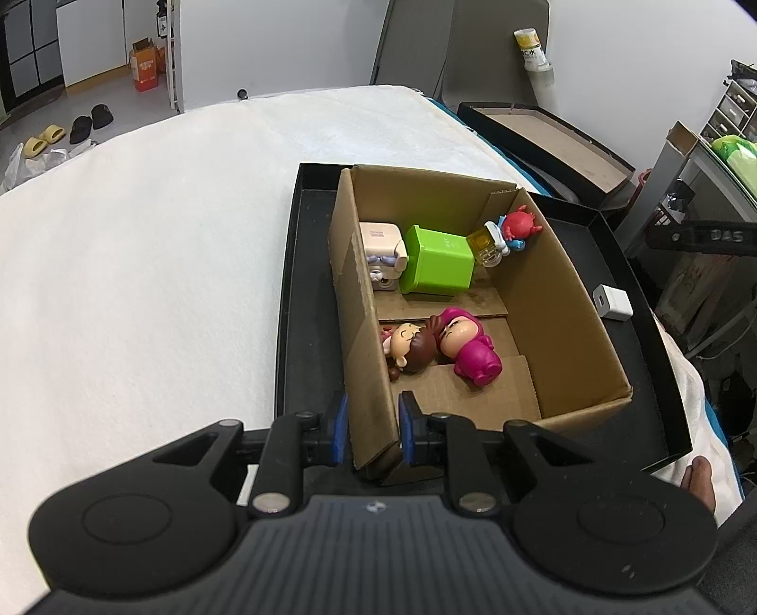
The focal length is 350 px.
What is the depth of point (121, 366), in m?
0.226
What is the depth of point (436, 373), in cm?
25.9
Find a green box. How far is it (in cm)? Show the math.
Location: (440, 259)
Edge pixels: (407, 259), (473, 265)
Apparent span = √((473 − 407)² + (265 − 259)²) = 66 px
Real span ≈ 5.4 cm
Distance from the camera = focal length × real span / apparent span = 350 × 5.4 / 66 = 28.6 cm
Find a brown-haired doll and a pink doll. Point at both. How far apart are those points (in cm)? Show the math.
Brown-haired doll: at (408, 344), depth ≈ 23.8 cm
Pink doll: at (458, 331), depth ≈ 24.8 cm
Difference in the image plane ≈ 3.8 cm
Depth difference = 24.8 − 23.8 = 1.0 cm
Total distance = √(difference in the image plane² + depth difference²) = √(3.8² + 1.0²) = 3.9 cm
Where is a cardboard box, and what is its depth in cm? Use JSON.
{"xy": [563, 379], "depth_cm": 23.4}
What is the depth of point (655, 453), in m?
0.268
